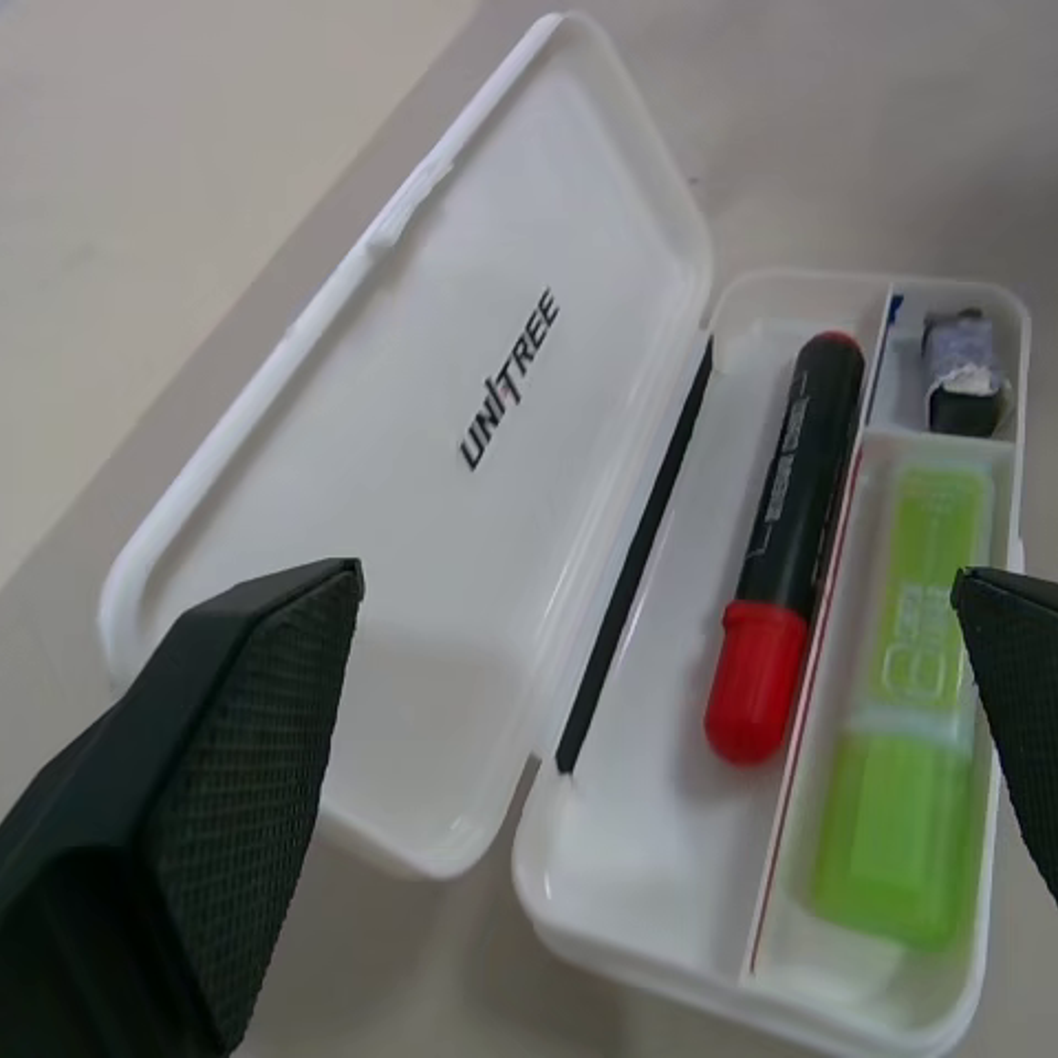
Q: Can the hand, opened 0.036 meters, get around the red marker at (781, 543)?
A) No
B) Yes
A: B
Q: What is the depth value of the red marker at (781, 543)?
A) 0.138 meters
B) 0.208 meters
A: B
